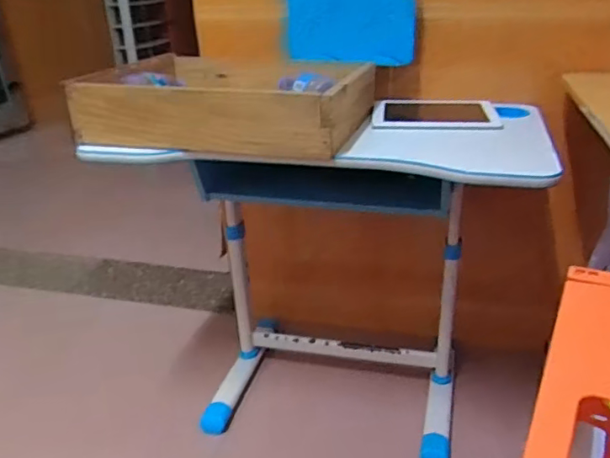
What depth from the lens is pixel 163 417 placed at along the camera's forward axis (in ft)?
4.090

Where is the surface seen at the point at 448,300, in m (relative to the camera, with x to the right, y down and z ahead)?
(0.322, 0.160, 1.227)

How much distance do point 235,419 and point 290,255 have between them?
0.685m

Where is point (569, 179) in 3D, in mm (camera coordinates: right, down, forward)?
(611, -114, 1257)

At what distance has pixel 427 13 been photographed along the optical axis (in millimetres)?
1197

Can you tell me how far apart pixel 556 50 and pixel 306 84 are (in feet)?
1.884

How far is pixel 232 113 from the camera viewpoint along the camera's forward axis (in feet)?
2.887

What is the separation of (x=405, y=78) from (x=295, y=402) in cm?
79.9

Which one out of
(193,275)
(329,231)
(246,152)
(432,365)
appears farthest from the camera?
(193,275)

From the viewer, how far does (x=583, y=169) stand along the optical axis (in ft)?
3.948

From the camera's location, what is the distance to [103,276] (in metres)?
1.939

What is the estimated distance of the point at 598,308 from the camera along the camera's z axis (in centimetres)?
42.7

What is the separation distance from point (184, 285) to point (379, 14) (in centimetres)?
110.2

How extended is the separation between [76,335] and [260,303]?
0.626 m

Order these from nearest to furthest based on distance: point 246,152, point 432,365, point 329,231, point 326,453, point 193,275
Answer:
point 246,152 < point 326,453 < point 432,365 < point 329,231 < point 193,275

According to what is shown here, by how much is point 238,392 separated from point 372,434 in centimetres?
33.3

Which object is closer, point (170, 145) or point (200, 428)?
point (170, 145)

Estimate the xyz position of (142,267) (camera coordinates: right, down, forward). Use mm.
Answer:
(-576, 138, 2014)

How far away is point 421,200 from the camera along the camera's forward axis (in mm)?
976

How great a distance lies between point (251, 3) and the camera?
1294mm

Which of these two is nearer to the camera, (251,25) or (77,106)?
(77,106)

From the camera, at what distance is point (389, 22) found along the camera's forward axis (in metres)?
1.151

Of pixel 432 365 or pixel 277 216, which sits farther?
pixel 277 216
